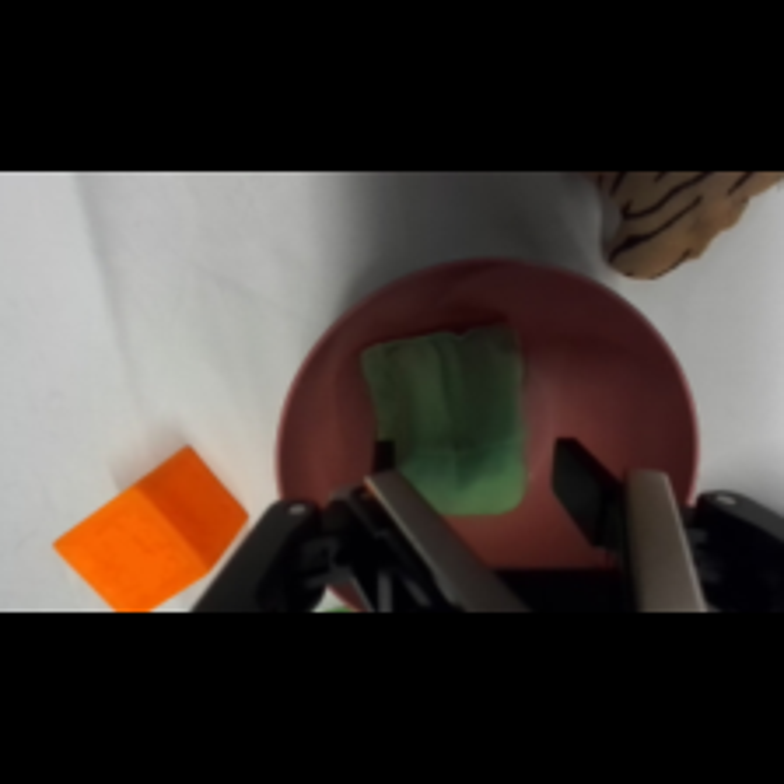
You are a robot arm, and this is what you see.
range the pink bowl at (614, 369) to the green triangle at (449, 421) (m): 0.08
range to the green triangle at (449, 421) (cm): 19
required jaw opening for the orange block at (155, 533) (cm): 5
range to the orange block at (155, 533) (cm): 20
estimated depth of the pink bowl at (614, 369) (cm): 19
